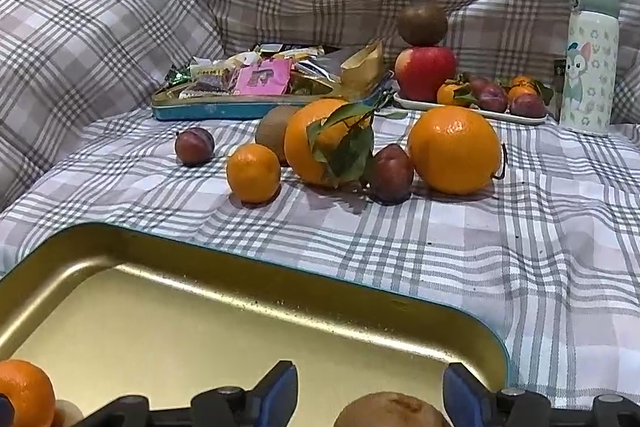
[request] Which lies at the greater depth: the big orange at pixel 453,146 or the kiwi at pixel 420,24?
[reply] kiwi
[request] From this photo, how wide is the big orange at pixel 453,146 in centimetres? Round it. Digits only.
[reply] 7
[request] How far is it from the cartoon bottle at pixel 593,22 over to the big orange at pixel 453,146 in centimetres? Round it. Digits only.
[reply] 30
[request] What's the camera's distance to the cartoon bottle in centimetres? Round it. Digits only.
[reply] 42
